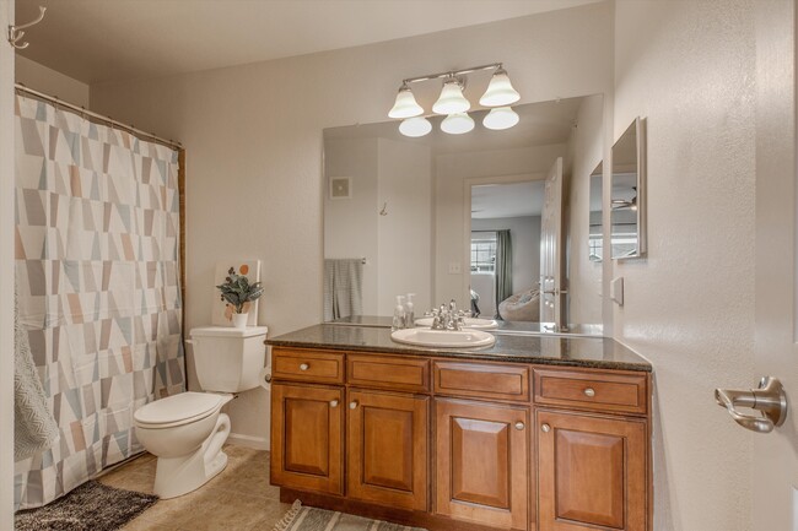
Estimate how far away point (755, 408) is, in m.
0.563
